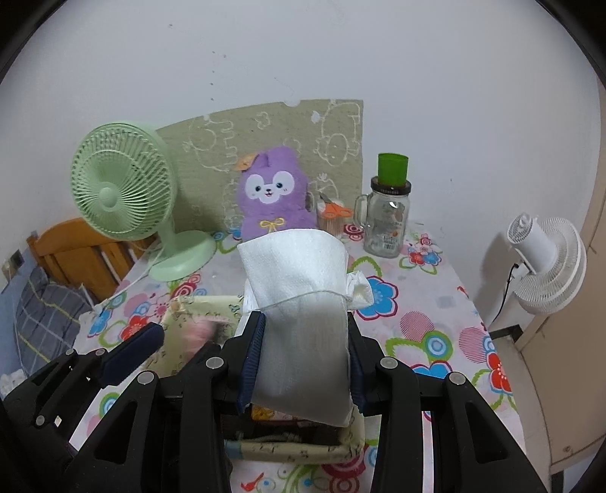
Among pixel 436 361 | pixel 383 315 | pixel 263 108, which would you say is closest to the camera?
pixel 436 361

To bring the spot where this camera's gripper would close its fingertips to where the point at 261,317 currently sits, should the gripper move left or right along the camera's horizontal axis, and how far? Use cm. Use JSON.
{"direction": "left", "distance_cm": 2.0}

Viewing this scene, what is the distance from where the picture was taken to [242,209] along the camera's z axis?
1.406 ft

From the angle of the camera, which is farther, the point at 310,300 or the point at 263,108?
the point at 263,108

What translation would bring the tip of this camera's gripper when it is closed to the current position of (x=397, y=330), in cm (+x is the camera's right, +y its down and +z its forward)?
(13.3, 6.2, 16.7)

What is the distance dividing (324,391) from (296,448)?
0.239ft

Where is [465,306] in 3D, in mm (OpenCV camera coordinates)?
(270, 77, 309)

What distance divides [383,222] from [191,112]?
1.490 feet

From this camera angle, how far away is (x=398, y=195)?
1.143 ft

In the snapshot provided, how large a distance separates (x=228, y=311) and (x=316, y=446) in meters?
0.167

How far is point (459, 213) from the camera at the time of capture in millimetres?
504

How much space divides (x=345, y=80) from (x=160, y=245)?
0.553 m

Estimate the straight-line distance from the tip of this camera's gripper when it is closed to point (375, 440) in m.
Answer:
0.181

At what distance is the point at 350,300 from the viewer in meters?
0.113

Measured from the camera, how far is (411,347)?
0.892 ft

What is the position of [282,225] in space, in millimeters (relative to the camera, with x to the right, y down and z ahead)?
(-33, -60, 406)

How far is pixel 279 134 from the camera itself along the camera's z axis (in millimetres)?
427

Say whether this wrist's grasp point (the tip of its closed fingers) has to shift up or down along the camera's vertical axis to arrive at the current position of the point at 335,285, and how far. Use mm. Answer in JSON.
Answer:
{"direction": "up", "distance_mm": 25}

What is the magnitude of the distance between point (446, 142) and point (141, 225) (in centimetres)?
63.5

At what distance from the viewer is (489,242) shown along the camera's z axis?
54.8 centimetres

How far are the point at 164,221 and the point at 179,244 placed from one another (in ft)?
0.478

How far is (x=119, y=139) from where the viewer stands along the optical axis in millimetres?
225

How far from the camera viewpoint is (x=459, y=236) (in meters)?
0.545

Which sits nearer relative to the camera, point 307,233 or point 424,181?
point 307,233

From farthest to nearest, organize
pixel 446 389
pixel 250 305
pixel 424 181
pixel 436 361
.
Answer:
pixel 424 181 > pixel 436 361 > pixel 250 305 > pixel 446 389

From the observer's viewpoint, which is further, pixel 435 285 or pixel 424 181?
pixel 424 181

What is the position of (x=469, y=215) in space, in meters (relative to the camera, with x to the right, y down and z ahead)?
(0.454, -0.119, 0.505)
